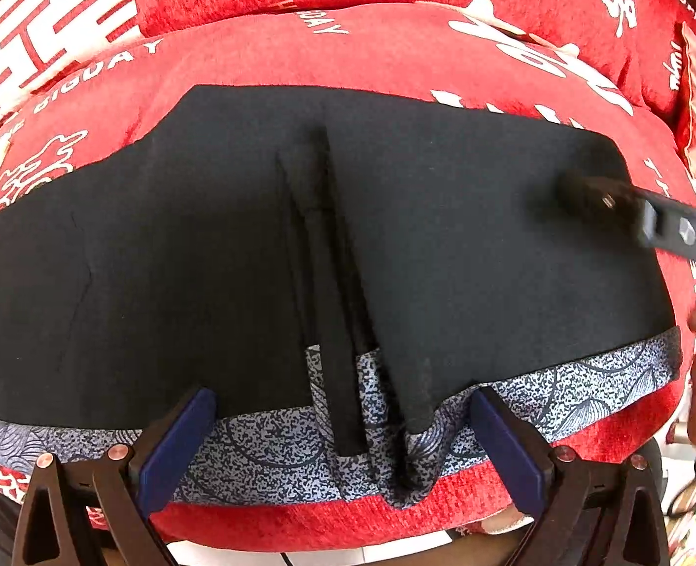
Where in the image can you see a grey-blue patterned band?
(263, 452)

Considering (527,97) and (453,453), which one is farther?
(527,97)

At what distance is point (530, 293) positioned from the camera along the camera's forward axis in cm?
11.7

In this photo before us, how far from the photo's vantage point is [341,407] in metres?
0.10

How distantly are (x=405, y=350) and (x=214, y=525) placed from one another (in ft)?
0.48

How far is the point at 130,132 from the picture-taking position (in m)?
0.19

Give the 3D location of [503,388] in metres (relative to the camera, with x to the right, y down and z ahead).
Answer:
(0.063, 0.041, 0.106)

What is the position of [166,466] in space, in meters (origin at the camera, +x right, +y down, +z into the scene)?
(-0.053, 0.053, 0.065)

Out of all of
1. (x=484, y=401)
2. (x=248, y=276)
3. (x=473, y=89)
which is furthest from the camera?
(x=473, y=89)

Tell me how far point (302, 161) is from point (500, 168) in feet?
0.31

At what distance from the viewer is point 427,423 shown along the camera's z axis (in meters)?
0.09

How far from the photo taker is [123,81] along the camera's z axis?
214mm

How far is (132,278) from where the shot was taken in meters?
0.11

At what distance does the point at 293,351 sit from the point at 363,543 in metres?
0.13

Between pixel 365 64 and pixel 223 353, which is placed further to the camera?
pixel 365 64

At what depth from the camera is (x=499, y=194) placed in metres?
0.13

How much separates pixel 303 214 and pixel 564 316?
0.13m

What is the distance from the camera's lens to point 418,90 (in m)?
0.18
